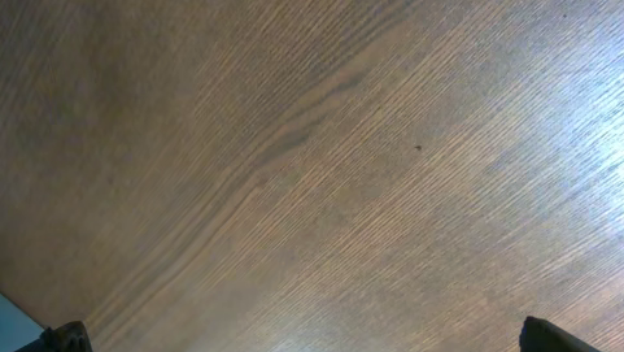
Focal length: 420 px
Which of the two, point <25, 12> or point <44, 266>, is further from the camera?
Point <44, 266> lies farther out.
Depth reading at point <139, 173>, in centimeters?
Around 31.0 cm.
Under 16 cm from the camera, point <393, 303>? True or false?
False
Estimate depth: point <326, 213>. Report lengths in centimeters.
30.1 cm, roughly.
what is distance of point <135, 218> to the camera
Report lengths in centimeters.
About 32.3 cm.
In this image, is point <463, 291> over 70 cm away from the camera? True or false?
False
